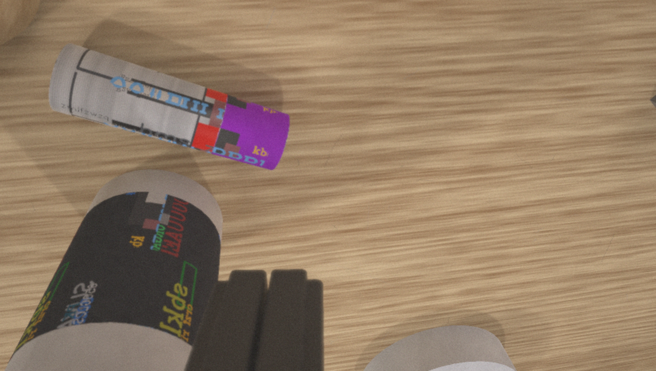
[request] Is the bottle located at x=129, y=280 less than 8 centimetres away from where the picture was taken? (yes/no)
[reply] no
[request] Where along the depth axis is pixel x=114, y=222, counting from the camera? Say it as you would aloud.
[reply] thirteen centimetres
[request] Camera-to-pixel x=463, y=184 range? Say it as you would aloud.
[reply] nineteen centimetres
